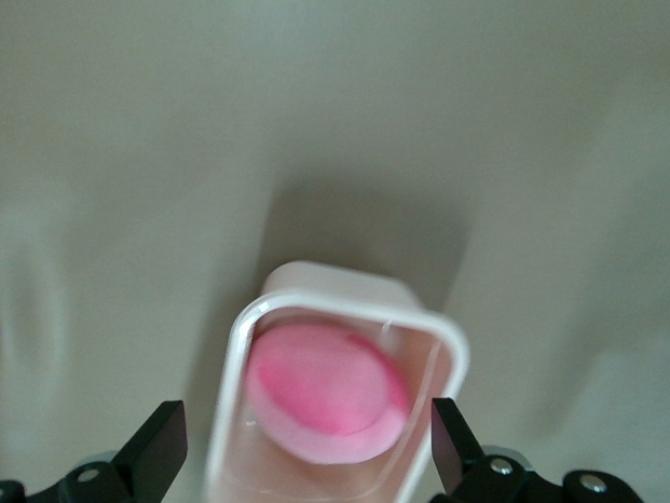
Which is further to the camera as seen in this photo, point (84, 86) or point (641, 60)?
point (641, 60)

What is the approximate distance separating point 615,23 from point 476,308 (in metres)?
0.365

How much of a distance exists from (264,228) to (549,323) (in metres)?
0.424

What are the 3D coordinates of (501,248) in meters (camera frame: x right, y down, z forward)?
(0.217, -0.003, 0.543)

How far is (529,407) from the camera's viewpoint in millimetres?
653

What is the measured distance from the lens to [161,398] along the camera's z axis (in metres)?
0.579

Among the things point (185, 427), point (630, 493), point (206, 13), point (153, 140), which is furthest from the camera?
point (153, 140)

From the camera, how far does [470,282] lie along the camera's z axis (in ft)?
1.832

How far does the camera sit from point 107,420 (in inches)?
22.88

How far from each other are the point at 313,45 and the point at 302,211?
7.06 inches

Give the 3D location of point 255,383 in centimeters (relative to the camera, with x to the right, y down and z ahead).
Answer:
(-8.2, 13.6, 42.6)

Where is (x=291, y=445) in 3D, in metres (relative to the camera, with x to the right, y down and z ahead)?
(-0.044, 0.199, 0.425)

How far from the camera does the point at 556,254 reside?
1.806ft

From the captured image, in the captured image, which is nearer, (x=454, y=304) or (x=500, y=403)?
(x=454, y=304)

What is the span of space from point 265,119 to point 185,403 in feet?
1.326

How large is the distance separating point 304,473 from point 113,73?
1.759ft

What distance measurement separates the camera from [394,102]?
18.14 inches

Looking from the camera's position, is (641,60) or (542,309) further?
(542,309)

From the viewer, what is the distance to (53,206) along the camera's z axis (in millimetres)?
474

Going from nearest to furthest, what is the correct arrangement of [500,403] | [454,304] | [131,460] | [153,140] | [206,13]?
[131,460] < [206,13] < [153,140] < [454,304] < [500,403]

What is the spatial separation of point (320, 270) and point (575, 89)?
356 millimetres

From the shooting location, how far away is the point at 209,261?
0.516 metres

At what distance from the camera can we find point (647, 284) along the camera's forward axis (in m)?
0.583
